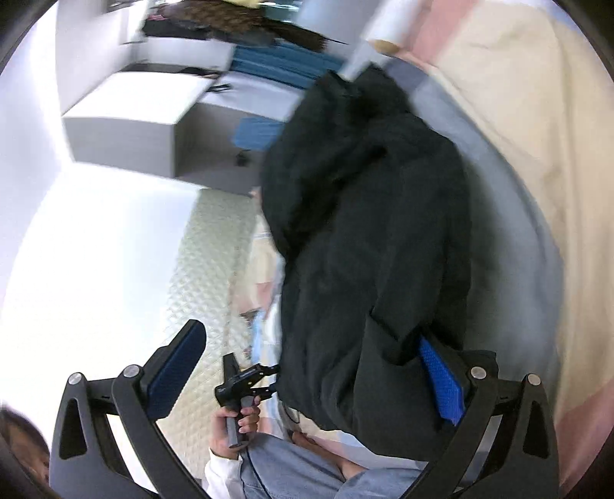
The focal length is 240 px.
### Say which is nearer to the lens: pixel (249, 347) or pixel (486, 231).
pixel (486, 231)

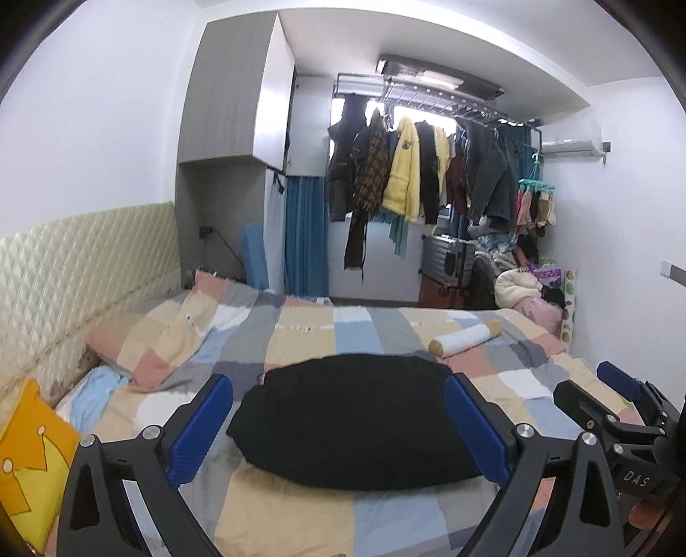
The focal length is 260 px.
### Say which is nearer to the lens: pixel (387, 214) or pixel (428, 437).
pixel (428, 437)

